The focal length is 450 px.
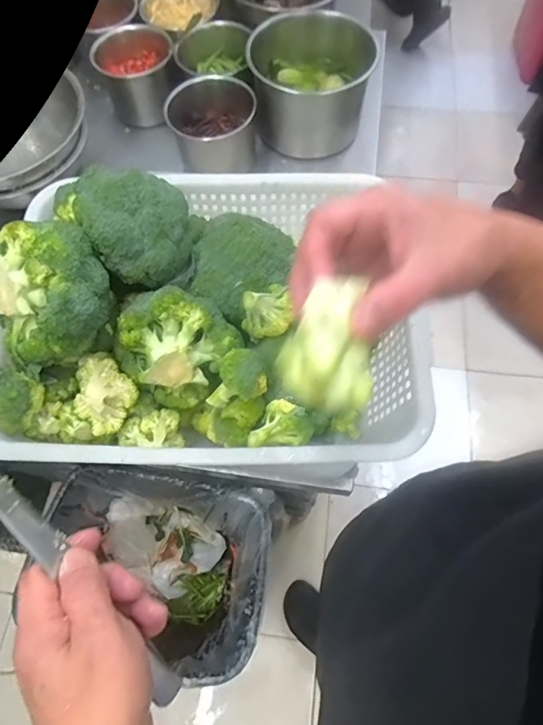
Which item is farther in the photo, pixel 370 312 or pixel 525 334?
pixel 525 334

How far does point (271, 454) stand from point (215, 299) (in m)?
0.153

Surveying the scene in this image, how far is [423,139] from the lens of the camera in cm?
182.6

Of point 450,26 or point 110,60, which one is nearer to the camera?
point 110,60

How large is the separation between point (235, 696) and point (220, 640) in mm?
445

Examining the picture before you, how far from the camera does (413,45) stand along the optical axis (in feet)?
7.110

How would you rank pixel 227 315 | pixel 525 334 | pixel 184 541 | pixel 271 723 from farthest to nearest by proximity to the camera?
pixel 271 723 → pixel 184 541 → pixel 227 315 → pixel 525 334

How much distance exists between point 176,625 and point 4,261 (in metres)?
0.856

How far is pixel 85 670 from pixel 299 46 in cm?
75.0

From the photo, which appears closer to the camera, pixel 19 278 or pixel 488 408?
pixel 19 278

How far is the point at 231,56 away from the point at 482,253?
0.619 meters

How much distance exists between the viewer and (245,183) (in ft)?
1.547

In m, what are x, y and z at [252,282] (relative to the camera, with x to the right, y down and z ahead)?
(-0.017, -0.075, 0.417)

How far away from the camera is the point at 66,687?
0.232 metres

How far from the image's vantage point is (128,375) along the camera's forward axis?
0.400m

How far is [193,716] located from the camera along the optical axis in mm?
1056

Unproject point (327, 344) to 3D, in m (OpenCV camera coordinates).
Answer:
(0.030, -0.009, 0.241)

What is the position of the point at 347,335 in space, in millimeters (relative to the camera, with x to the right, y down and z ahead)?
(40, -14, 239)

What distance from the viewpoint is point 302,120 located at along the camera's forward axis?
2.279 feet

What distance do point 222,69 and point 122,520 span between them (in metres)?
0.871

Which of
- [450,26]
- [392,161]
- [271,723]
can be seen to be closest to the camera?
[271,723]

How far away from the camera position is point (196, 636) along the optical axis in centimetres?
91.4

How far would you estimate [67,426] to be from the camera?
400mm
